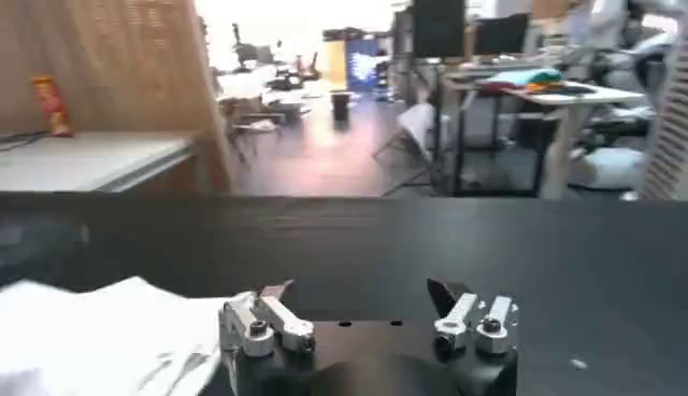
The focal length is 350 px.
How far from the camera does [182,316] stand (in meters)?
0.357

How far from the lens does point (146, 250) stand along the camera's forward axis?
0.494 m

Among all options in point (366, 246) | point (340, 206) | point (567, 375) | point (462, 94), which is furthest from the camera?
point (462, 94)

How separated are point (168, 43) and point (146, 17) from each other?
0.123m

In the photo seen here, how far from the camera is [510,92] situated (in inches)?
65.63

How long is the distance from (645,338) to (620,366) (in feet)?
0.154

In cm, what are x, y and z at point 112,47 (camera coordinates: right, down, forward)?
(-87.2, -57.4, 128.7)

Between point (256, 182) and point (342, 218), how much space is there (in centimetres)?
266.9

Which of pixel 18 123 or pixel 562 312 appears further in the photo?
pixel 18 123

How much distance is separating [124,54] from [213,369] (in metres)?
1.404

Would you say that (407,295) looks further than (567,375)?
Yes

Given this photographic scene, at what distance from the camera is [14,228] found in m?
0.592

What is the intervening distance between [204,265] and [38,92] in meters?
1.510

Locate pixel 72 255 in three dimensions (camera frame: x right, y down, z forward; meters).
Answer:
(-0.393, 0.076, 0.496)

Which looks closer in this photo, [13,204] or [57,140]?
[13,204]

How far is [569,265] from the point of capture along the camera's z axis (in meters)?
0.394

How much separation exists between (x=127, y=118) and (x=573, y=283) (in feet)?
5.070

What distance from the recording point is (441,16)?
6.812 feet

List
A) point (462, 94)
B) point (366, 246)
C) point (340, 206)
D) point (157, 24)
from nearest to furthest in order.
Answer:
1. point (366, 246)
2. point (340, 206)
3. point (157, 24)
4. point (462, 94)

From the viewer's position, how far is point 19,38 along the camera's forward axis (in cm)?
133.7

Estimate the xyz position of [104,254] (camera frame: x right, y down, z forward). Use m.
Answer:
(-0.344, 0.073, 0.493)

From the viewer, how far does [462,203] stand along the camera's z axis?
0.558 meters

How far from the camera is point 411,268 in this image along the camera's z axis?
41.2cm
